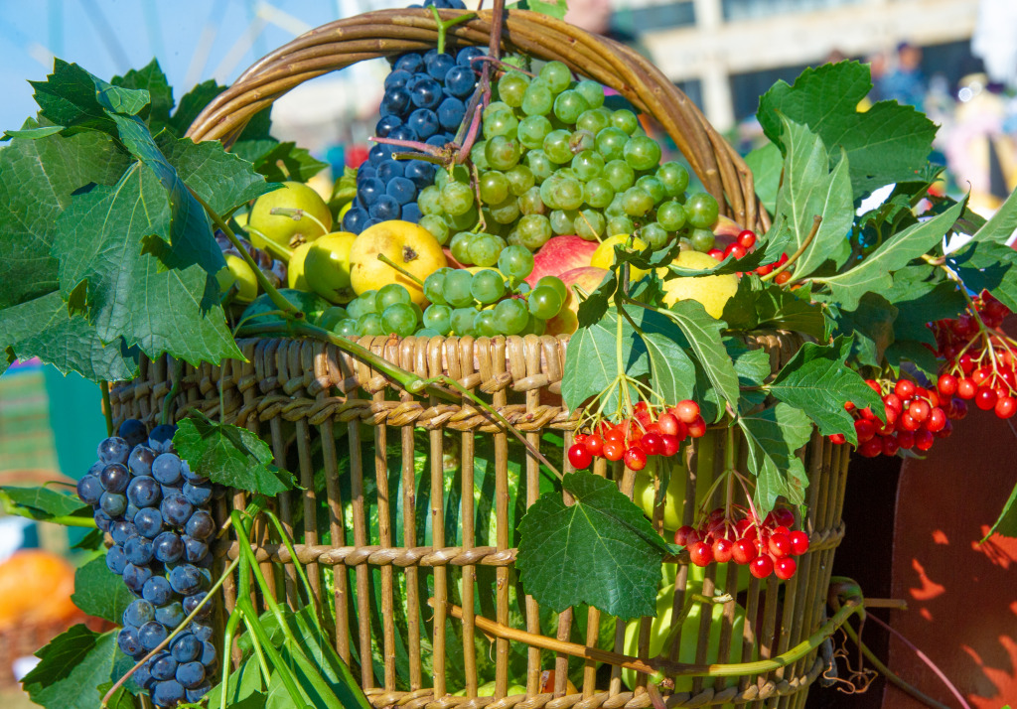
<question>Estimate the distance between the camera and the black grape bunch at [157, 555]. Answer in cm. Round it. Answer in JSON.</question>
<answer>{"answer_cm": 62}</answer>
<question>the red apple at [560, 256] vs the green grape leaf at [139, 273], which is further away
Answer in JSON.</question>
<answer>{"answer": "red apple"}</answer>
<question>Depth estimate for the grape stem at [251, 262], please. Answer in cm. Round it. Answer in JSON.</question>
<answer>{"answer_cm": 61}</answer>
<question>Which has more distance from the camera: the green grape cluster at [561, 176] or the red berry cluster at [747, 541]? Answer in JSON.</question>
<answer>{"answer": "green grape cluster"}</answer>
